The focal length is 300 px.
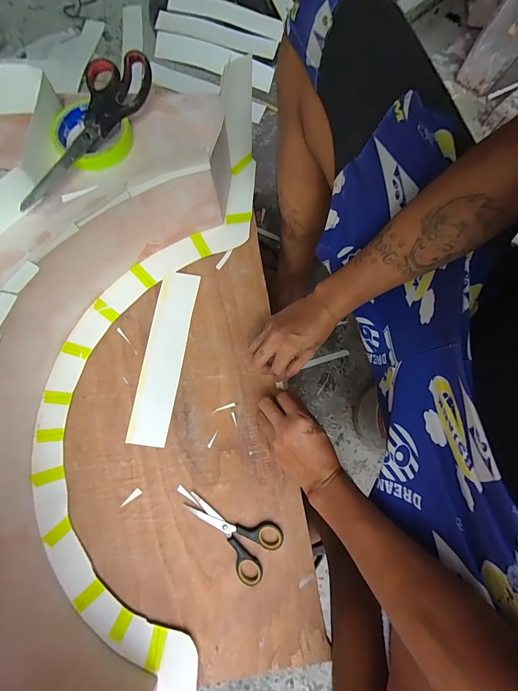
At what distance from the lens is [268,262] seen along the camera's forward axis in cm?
72.4

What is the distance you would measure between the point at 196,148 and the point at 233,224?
0.445 feet

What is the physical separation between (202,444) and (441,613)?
1.007ft

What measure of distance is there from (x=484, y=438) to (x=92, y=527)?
0.47 m

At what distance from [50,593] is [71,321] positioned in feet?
1.16

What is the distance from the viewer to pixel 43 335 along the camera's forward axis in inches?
16.39

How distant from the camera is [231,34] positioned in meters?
0.87

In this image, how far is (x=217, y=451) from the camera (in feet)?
1.42

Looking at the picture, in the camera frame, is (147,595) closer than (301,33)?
No

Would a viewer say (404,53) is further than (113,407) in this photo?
No

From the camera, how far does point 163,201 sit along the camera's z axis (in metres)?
0.41

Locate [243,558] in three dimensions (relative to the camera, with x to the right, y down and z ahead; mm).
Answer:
(-21, 279, 397)

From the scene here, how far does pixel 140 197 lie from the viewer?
392 mm

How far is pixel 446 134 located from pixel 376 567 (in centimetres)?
42.0

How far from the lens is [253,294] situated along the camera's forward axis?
491mm

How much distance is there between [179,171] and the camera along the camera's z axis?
0.38 m

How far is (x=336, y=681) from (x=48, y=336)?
1.745 feet

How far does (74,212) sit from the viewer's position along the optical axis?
365mm

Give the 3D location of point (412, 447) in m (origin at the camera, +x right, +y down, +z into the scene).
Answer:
(0.169, 0.112, 0.333)

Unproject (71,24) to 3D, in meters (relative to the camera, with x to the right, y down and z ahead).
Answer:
(-0.578, -0.990, 0.934)

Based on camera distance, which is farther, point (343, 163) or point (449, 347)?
point (343, 163)
